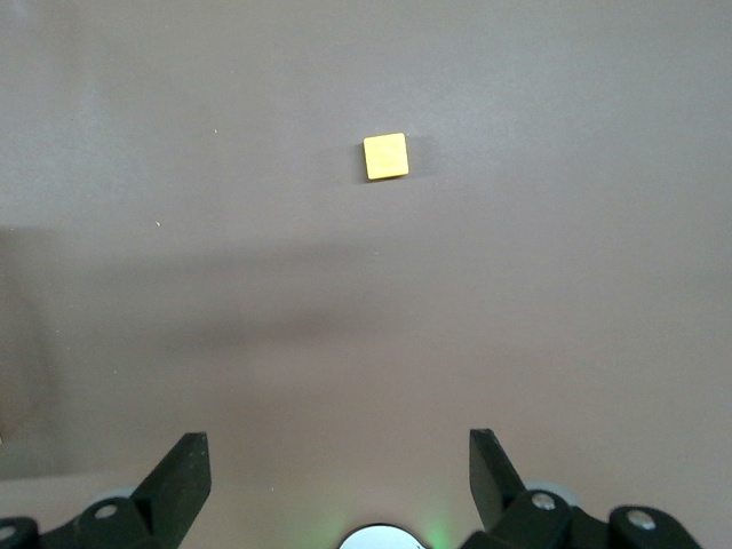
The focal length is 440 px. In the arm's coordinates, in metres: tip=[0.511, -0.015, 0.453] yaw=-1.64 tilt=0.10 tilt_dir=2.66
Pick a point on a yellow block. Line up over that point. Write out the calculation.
Yellow block: pixel (384, 151)
Going straight down, the gripper lands at: (370, 250)
Error right in the picture ≈ 0.020 m
Error up in the picture ≈ 0.130 m
Picture right, in the arm's axes = (cos(yaw), sin(yaw)) = (cos(-1.64), sin(-1.64)) = (-0.069, -0.998)
Picture up, in the arm's axes = (-sin(yaw), cos(yaw)) = (0.998, -0.069)
Move = error right × picture right + error up × picture up = 0.020 × (-0.069, -0.998) + 0.130 × (0.998, -0.069) = (0.128, -0.029) m
Goal = tip + move = (0.511, -0.015) + (0.128, -0.029) = (0.639, -0.044) m
Distance to move = √(0.128² + (-0.029)²) = 0.131 m
Lined up before the move (within 0.02 m)? 0.131 ≥ 0.02, so no
